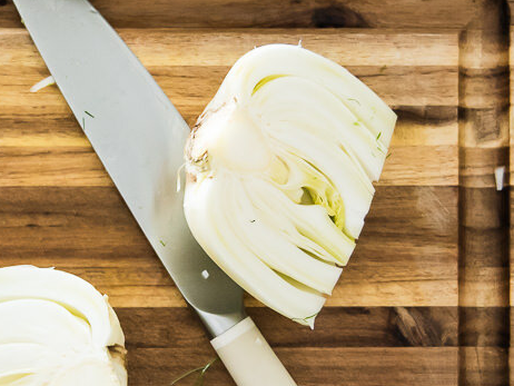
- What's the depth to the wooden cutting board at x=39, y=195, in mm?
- 559 millimeters
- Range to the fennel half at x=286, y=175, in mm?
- 541 millimeters
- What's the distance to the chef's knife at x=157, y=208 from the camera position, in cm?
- 55.2 centimeters
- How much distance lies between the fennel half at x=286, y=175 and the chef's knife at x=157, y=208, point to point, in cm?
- 5.9 centimeters
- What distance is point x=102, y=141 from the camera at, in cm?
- 55.3 centimeters
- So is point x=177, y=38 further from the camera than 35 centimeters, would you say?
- yes
